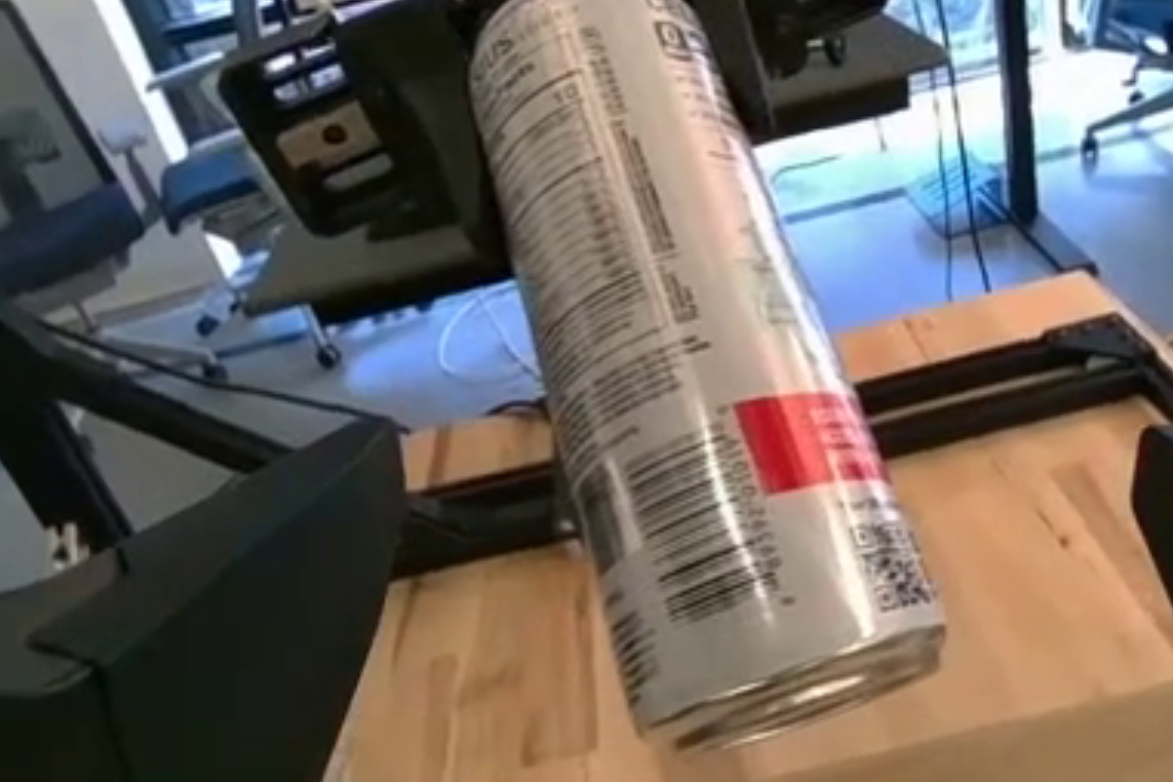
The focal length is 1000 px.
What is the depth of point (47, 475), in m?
0.630
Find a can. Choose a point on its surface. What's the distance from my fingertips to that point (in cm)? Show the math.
Where the fingertips would meet: pixel (796, 458), depth ≈ 10.9 cm
Can: pixel (774, 608), depth ≈ 15.7 cm
Ahead = object depth - fingertip depth = 15.7 - 10.9 = 4.8 cm
Right of the fingertips ≈ 0.1 cm
Down from the fingertips ≈ 3.2 cm
Total distance = sqrt(ahead^2 + right^2 + down^2) = sqrt(4.8^2 + 0.1^2 + 3.2^2) = 5.8 cm
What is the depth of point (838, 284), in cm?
268.9
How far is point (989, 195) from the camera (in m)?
2.999
